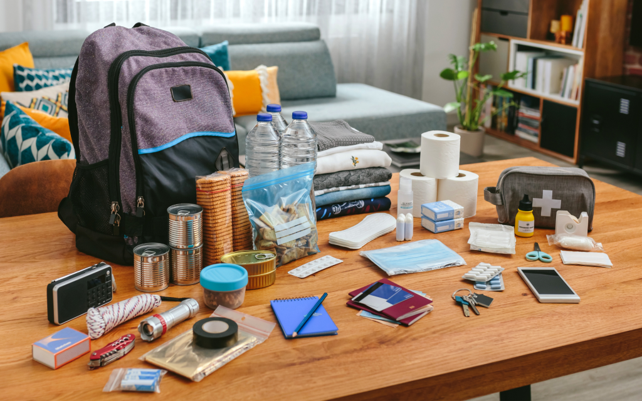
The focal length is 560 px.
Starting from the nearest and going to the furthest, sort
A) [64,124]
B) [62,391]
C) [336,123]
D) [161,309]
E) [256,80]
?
[62,391] < [161,309] < [336,123] < [64,124] < [256,80]

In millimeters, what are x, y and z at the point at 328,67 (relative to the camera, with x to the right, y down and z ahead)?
(47, -855, 3643)

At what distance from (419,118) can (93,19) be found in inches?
85.9

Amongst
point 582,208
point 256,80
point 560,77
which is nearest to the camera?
point 582,208

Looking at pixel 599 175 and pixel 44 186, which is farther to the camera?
pixel 599 175

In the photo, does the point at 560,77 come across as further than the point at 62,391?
Yes

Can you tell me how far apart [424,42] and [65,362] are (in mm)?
4320

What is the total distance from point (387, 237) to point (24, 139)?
1.36 metres

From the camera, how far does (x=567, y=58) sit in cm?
398

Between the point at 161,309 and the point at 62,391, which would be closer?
the point at 62,391

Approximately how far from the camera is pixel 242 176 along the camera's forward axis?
1.07 m

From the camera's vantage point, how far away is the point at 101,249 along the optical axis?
3.60 feet

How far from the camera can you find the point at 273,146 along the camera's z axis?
1.15m

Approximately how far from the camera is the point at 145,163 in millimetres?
1028

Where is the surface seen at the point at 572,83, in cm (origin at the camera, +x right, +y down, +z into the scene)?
(169, -79, 379)

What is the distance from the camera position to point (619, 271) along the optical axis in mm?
1064

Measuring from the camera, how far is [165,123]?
1060mm

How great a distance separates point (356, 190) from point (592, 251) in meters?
0.52

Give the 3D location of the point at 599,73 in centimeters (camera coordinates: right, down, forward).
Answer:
(183, -83, 370)

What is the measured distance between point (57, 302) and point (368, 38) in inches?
154

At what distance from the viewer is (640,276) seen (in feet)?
3.42

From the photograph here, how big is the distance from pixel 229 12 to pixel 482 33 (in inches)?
82.9

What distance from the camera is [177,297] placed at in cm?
96
